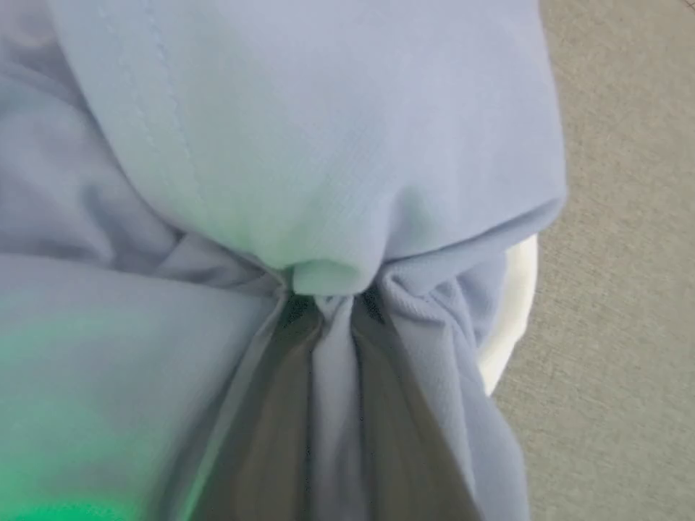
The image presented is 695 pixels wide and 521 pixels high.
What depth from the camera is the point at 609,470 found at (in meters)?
0.153

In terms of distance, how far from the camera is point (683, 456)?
162mm

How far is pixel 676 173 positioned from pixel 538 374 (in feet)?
0.382

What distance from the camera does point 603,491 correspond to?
153 millimetres

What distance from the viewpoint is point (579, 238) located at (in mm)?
150

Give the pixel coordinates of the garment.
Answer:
(294,145)

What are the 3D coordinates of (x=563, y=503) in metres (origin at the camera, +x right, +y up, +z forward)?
(0.088, -0.099, 0.148)

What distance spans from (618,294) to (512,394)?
2.50 inches

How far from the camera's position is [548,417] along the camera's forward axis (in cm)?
14.6

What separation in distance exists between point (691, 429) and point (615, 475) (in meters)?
0.046

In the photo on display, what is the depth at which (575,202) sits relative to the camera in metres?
0.150

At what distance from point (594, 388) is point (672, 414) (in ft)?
0.150

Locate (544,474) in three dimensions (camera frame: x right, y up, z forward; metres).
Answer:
(0.079, -0.085, 0.146)

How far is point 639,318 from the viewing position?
6.16 inches

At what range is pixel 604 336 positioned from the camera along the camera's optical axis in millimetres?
152
